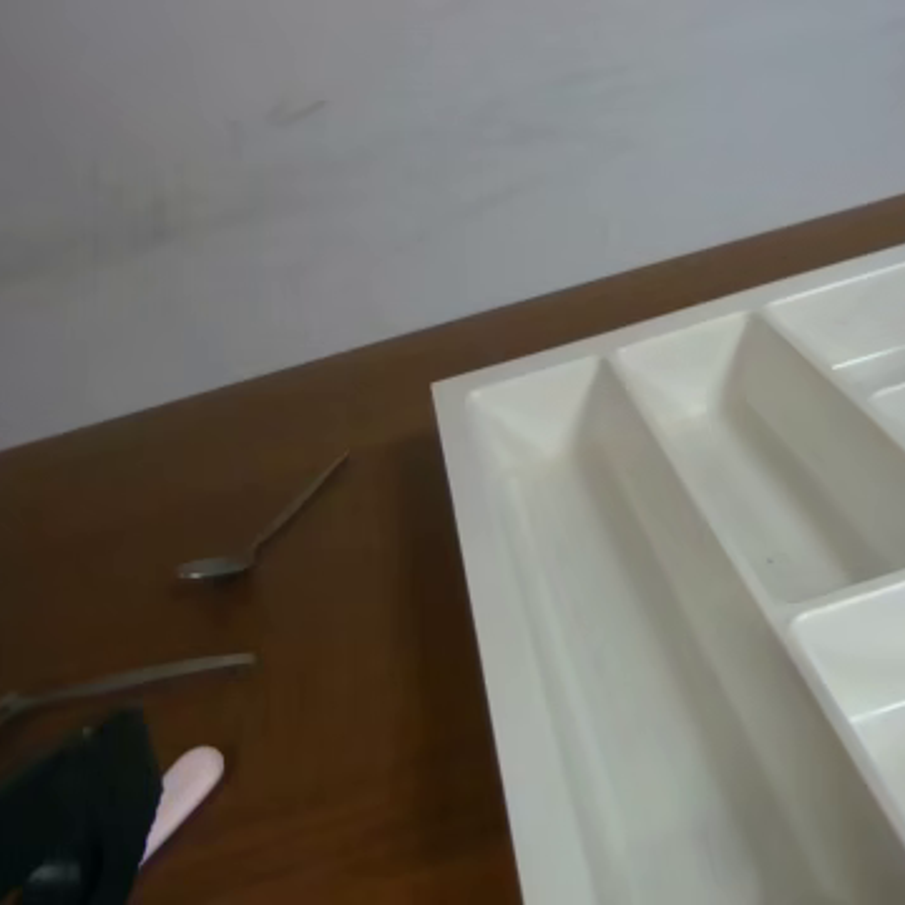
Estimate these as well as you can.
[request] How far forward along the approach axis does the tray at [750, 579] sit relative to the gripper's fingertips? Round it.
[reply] Approximately 15 cm.
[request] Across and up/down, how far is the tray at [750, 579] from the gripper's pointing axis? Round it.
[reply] You'd move 7 cm right and 8 cm down.
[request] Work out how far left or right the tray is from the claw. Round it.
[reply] My estimate is 7 cm right.
